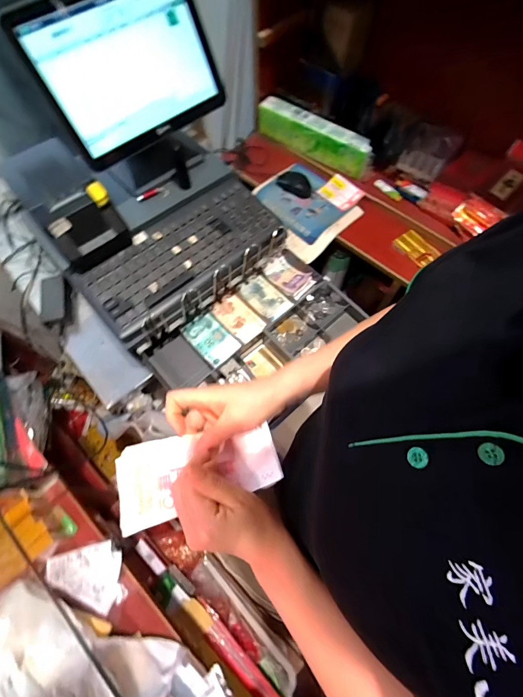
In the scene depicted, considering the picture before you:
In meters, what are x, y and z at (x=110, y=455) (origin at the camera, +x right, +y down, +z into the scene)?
(-0.490, 0.347, 1.072)

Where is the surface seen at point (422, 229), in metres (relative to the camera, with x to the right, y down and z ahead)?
(0.379, -0.278, 0.774)

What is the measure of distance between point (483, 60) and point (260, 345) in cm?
106.5

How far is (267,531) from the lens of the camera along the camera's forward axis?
291mm

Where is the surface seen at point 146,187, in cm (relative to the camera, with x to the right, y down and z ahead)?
(-23.2, -32.6, 67.0)

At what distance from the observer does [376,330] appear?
0.286 meters

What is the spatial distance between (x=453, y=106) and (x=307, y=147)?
1.151 ft

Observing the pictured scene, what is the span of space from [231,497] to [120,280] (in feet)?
1.519

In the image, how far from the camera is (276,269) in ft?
2.386

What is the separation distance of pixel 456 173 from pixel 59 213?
838 millimetres

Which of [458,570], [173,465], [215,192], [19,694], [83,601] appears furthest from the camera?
[215,192]

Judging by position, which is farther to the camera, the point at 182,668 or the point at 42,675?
the point at 182,668

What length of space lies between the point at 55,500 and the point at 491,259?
27.08 inches

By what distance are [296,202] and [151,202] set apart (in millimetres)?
357

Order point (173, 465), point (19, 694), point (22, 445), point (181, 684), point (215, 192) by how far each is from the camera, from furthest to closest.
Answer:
point (215, 192) → point (22, 445) → point (181, 684) → point (19, 694) → point (173, 465)

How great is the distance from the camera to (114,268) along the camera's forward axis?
61.2 centimetres

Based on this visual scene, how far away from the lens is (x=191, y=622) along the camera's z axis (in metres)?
0.740

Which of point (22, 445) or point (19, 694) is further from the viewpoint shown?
point (22, 445)

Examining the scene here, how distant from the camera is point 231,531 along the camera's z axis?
0.901ft

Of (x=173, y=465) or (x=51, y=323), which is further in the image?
(x=51, y=323)

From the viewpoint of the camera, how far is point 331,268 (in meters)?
0.922

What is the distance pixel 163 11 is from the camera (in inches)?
21.07

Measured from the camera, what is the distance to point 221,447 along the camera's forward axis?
1.185 feet
